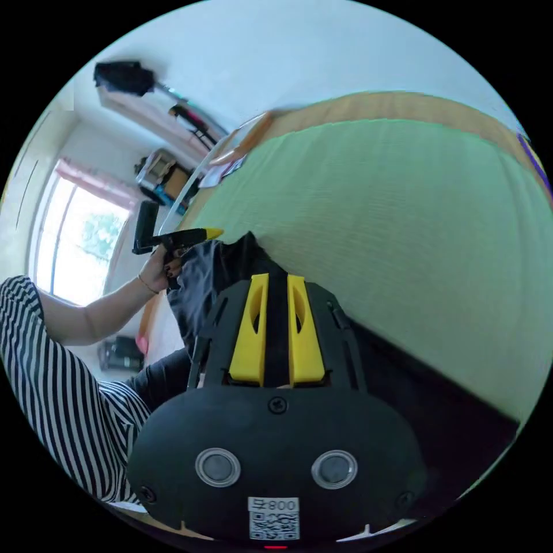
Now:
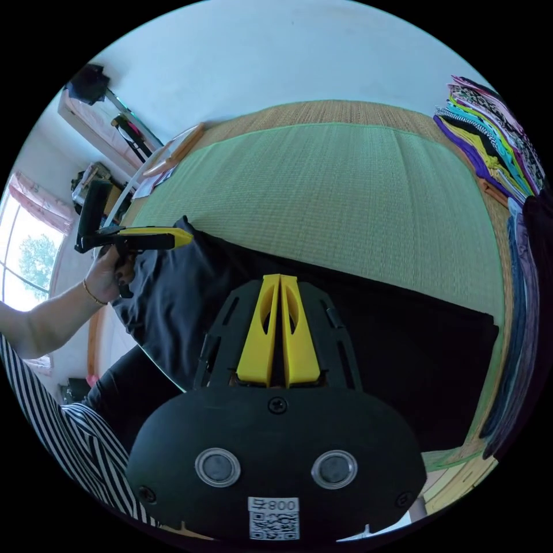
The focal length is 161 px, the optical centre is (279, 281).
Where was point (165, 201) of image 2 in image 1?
[235, 195]
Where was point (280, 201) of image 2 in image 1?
[384, 222]
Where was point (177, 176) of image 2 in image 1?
[248, 167]
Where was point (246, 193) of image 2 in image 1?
[338, 201]
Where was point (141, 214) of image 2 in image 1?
[209, 206]
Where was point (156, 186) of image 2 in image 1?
[224, 177]
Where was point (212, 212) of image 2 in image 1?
[293, 219]
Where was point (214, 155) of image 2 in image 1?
[290, 146]
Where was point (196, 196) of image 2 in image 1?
[272, 195]
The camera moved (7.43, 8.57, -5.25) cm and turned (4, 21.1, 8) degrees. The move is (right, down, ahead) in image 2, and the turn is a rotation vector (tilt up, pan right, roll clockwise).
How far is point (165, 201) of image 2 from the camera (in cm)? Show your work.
Match in image 1: (235, 195)
Lens distortion: too large to triangulate
Estimated depth ≈ 61.0 cm
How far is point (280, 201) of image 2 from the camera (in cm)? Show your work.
Match in image 1: (384, 222)
Lens distortion: too large to triangulate
Estimated depth ≈ 37.6 cm
